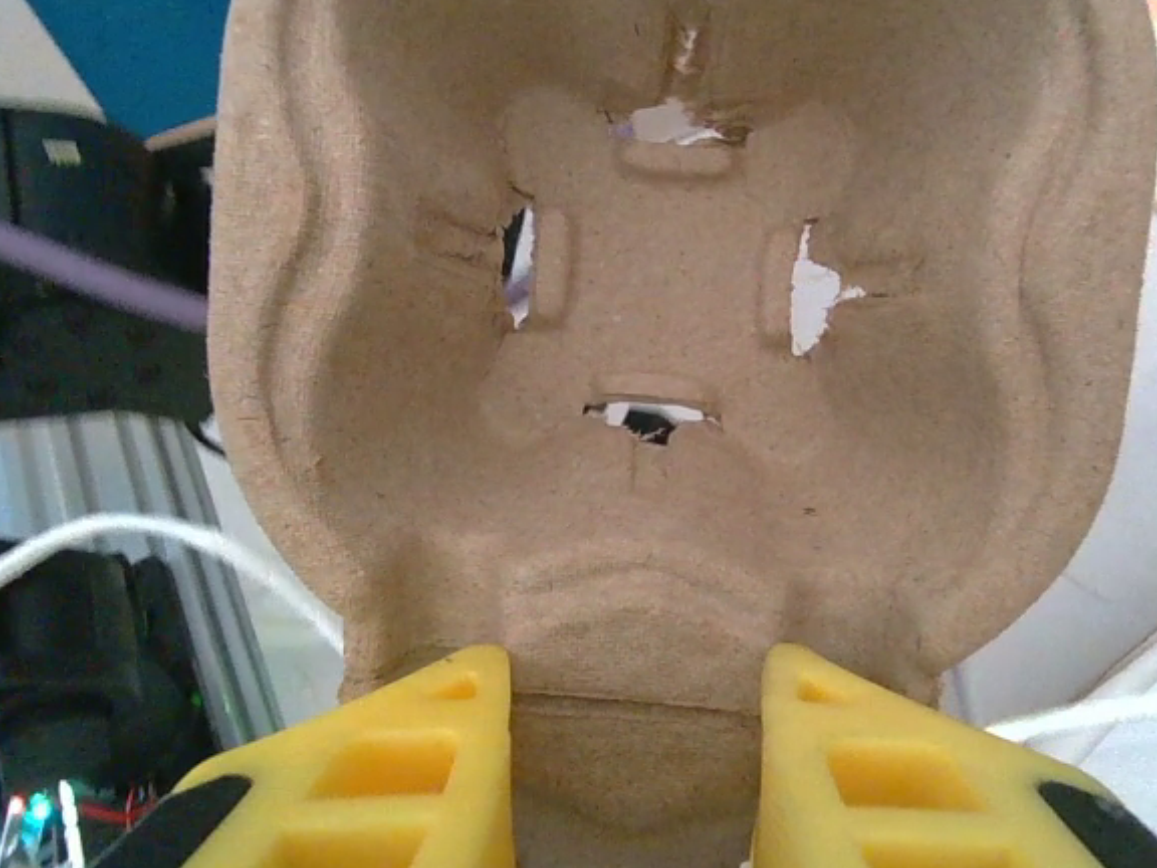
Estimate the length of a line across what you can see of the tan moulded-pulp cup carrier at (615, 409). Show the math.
Physical size: about 9.7 cm
Opposite edges: (217, 409), (1123, 409)
Apparent size = 1123 - 217 = 906 px
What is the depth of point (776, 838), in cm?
6.9
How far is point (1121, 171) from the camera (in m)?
0.082
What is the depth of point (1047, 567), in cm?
8.7
